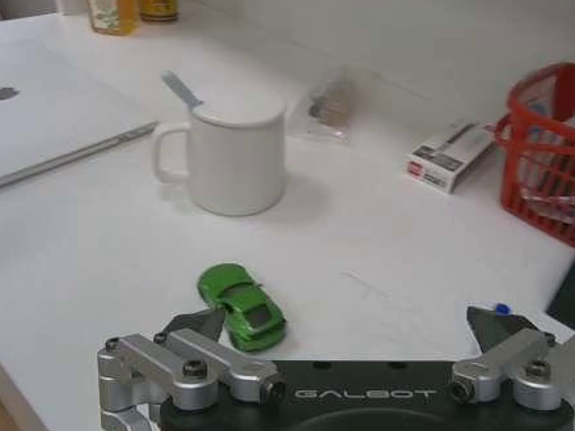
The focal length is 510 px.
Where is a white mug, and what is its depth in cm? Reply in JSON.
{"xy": [233, 174], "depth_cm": 44.2}
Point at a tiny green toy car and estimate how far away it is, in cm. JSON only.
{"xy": [254, 322], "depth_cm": 34.4}
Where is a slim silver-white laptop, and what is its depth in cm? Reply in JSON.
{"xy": [1, 113], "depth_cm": 54.4}
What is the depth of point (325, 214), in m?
0.485
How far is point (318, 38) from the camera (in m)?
0.806
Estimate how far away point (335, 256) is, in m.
0.439
